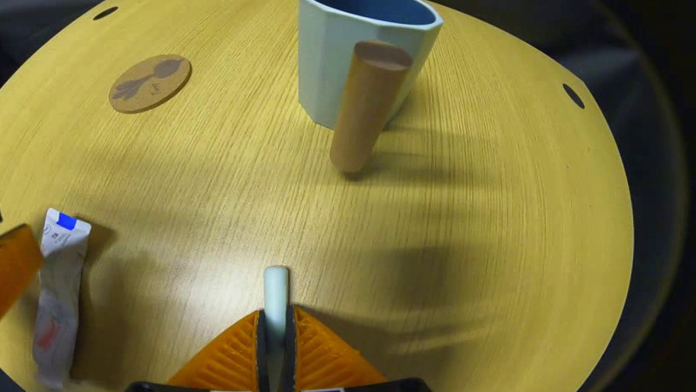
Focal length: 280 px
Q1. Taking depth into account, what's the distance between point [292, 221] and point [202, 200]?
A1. About 59 mm

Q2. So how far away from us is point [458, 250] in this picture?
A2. About 173 mm

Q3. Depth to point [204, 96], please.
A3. About 181 mm

